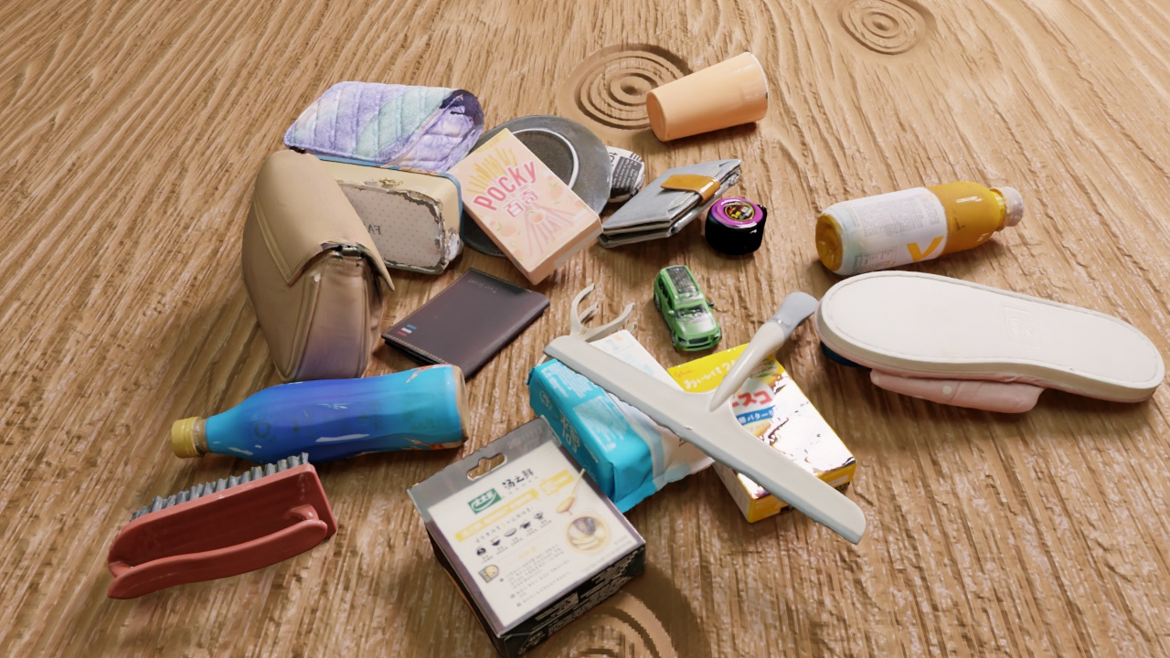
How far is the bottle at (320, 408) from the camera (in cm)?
64.0
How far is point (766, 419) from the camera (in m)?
0.624
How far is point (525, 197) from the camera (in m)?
0.791
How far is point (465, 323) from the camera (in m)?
0.739
